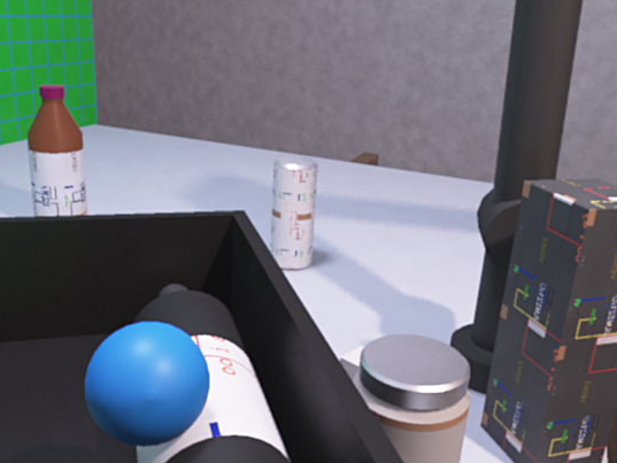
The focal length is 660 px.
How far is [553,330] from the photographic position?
1.461 ft

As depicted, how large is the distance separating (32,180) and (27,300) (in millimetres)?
298

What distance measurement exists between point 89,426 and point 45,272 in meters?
0.166

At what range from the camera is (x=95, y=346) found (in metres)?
0.615

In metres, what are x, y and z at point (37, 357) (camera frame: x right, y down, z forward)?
(-0.242, 0.113, 0.590)

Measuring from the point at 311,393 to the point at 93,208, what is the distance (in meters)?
0.702

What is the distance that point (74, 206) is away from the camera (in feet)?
2.850

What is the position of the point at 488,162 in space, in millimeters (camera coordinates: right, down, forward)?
(760, -290, 2800)

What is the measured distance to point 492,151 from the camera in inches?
109.47

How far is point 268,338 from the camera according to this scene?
0.509m

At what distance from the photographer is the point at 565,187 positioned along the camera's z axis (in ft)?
1.491

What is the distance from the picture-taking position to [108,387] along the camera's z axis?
1.090 feet

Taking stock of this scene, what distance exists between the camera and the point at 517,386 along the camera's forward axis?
1.594 feet

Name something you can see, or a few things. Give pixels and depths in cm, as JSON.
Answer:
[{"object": "ball", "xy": [147, 384], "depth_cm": 33.1}, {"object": "box", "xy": [569, 321], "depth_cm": 43.5}, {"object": "can", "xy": [293, 211], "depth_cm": 79.3}, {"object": "jar", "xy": [419, 411], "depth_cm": 35.3}]
